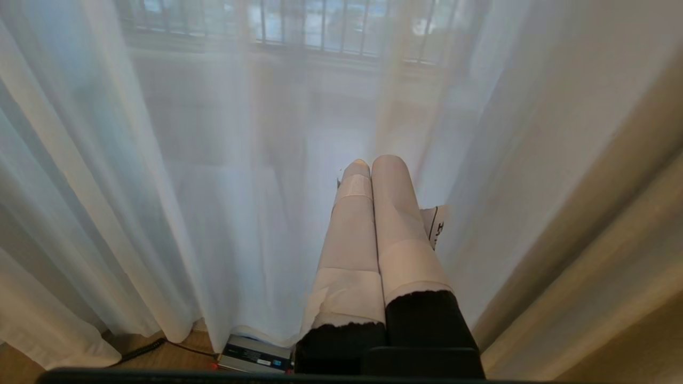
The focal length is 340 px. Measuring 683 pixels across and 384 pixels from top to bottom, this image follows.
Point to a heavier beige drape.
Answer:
[613, 240]

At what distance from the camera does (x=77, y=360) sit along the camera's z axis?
0.994 meters

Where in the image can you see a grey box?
(257, 349)

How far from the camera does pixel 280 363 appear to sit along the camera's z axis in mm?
1037

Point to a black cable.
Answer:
[144, 350]

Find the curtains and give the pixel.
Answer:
(160, 186)
